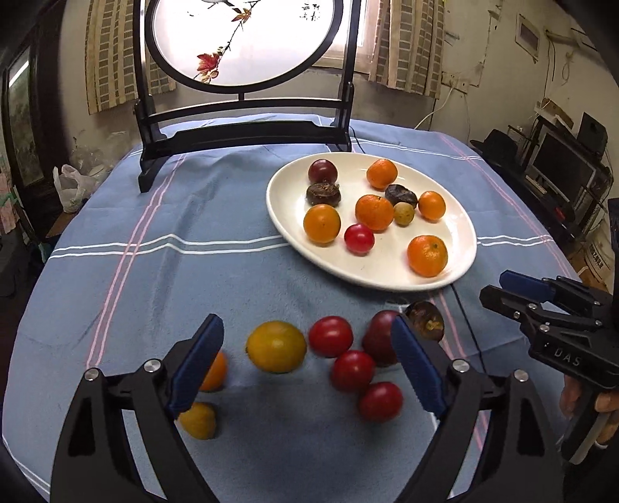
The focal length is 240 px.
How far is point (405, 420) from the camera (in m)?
0.135
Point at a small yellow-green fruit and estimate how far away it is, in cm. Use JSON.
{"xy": [403, 213], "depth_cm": 26.3}
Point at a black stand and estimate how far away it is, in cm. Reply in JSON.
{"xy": [248, 128], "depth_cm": 35.1}
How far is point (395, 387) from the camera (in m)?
0.136
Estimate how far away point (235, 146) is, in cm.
40.0
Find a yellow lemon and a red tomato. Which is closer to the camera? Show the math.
Yellow lemon: at (276, 351), depth ~ 14.5 cm
Red tomato: at (359, 239), depth ~ 22.3 cm
Comparison: 14.5 < 22.3
Closer: yellow lemon
